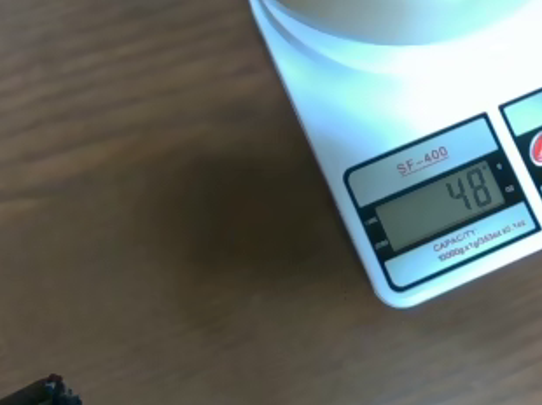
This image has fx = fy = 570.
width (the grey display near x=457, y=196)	0.8 in
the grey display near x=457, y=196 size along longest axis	2.0 in
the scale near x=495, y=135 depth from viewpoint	9.4 in
